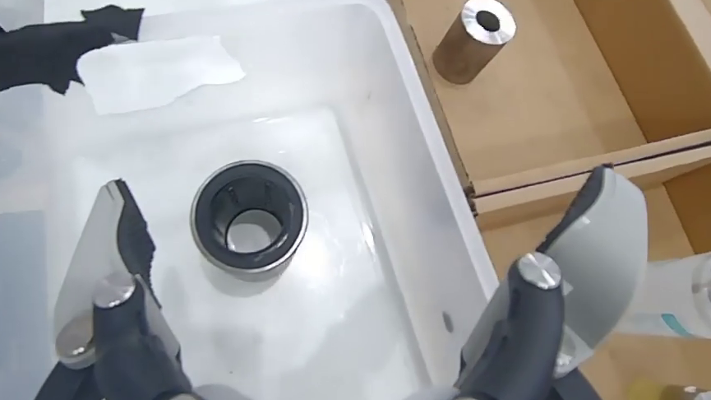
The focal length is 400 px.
Input: Compared with the metal cylinder, is the white label further right or left in the photo?
Output: Left.
Input: Does the metal cylinder measure wider than 75 millimetres? True or false?
Output: False.
